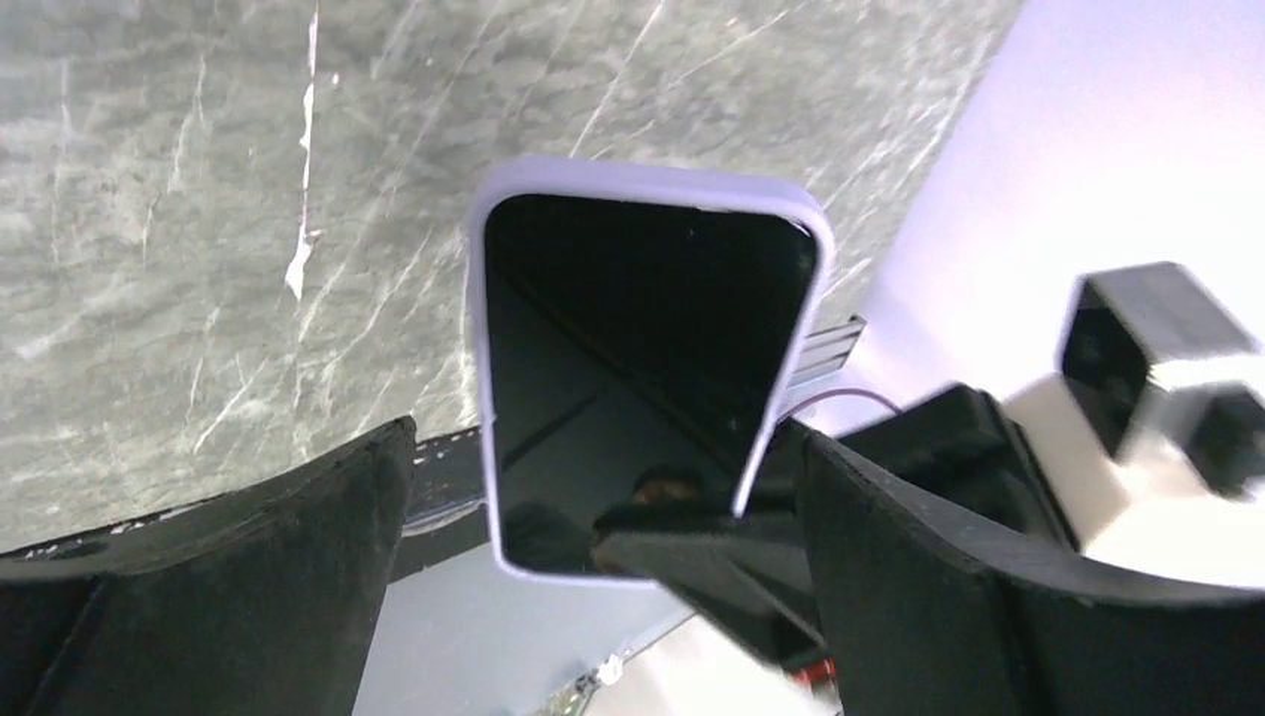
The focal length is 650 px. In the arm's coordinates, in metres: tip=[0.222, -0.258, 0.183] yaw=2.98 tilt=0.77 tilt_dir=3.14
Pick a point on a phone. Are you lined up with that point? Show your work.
Phone: at (642, 343)
Where the gripper would land, going straight down: (566, 403)
Offset right in the image ~ 0.014 m
Offset up in the image ~ 0.020 m
Image right, in the arm's axes = (cos(yaw), sin(yaw)) = (cos(2.98), sin(2.98)) = (-0.987, 0.161)
Image up, in the arm's axes = (-sin(yaw), cos(yaw)) = (-0.161, -0.987)
Move = offset right * image right + offset up * image up = 0.014 * (-0.987, 0.161) + 0.020 * (-0.161, -0.987) = (-0.017, -0.017) m
Target = tip + move = (0.222, -0.258) + (-0.017, -0.017) = (0.205, -0.275) m
Distance to move = sqrt((-0.017)**2 + (-0.017)**2) = 0.024 m
Lined up (within 0.02 m)? 0.024 >= 0.02, so no
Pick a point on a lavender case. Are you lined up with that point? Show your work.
Lavender case: at (642, 178)
Where the gripper would land, going straight down: (566, 403)
Offset right in the image ~ 0.017 m
Offset up in the image ~ 0.057 m
Image right, in the arm's axes = (cos(yaw), sin(yaw)) = (cos(2.98), sin(2.98)) = (-0.987, 0.161)
Image up, in the arm's axes = (-sin(yaw), cos(yaw)) = (-0.161, -0.987)
Move = offset right * image right + offset up * image up = 0.017 * (-0.987, 0.161) + 0.057 * (-0.161, -0.987) = (-0.026, -0.054) m
Target = tip + move = (0.222, -0.258) + (-0.026, -0.054) = (0.196, -0.312) m
Distance to move = sqrt((-0.026)**2 + (-0.054)**2) = 0.060 m
Lined up (within 0.02 m)? 0.060 >= 0.02, so no
